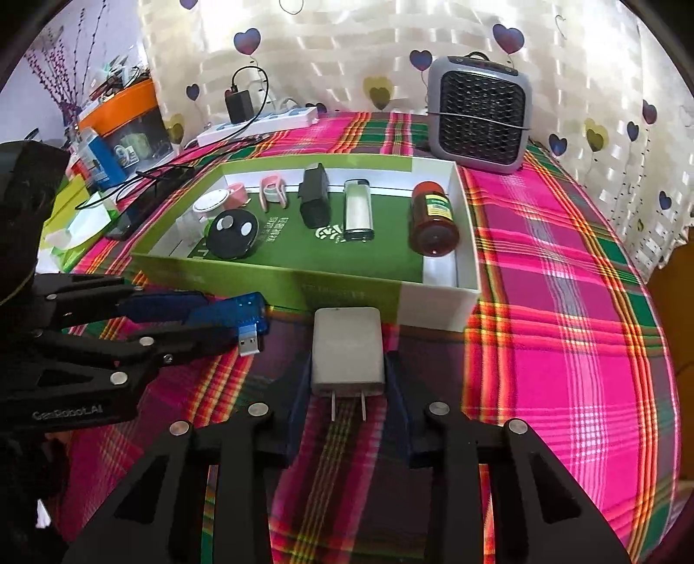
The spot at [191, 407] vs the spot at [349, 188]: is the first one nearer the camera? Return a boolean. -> true
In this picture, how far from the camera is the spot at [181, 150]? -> The distance between the camera and the spot at [181, 150] comes out to 466 mm.
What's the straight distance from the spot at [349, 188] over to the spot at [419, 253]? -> Going straight from the spot at [349, 188] to the spot at [419, 253] covers 88 mm.
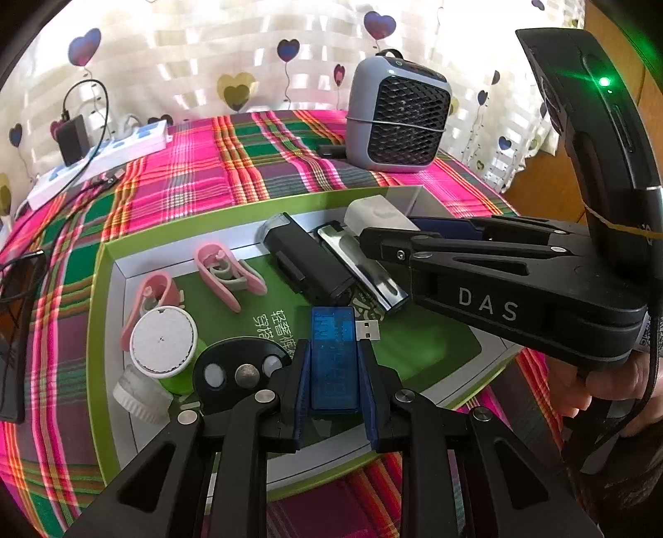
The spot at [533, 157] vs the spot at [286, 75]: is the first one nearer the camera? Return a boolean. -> false
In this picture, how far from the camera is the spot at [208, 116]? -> The distance between the camera and the spot at [208, 116] comes out to 330 mm.
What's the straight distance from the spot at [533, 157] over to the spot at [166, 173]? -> Going straight from the spot at [533, 157] to the spot at [166, 173] covers 1046 mm.
